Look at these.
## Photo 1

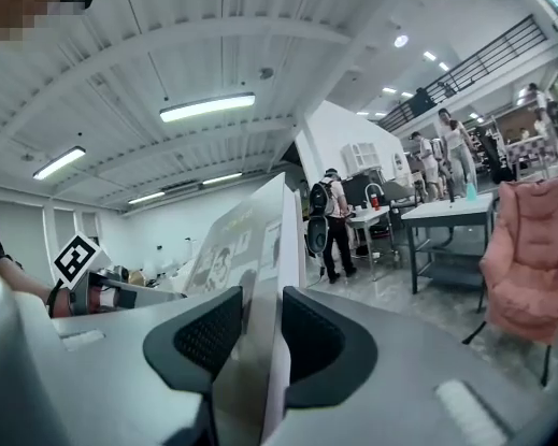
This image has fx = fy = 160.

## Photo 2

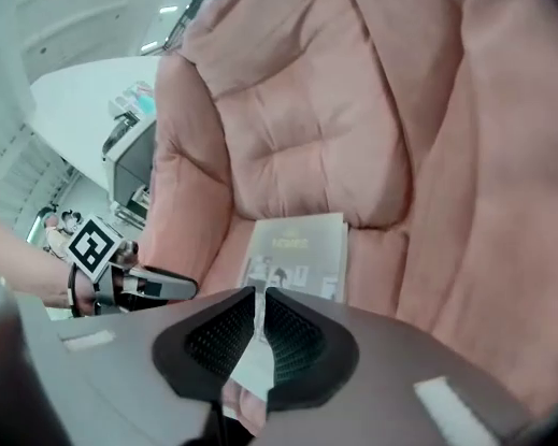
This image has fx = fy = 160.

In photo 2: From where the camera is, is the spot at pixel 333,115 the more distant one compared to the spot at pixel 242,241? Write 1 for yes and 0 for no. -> 0
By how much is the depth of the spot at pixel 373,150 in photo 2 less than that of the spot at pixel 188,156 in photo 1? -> 9.6 ft
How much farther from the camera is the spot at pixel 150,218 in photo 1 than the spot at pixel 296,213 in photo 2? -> 12.4 ft
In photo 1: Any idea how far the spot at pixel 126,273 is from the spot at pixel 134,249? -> 18.4 ft
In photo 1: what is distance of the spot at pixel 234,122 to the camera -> 8.2 ft
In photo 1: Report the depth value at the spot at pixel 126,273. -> 0.6 ft
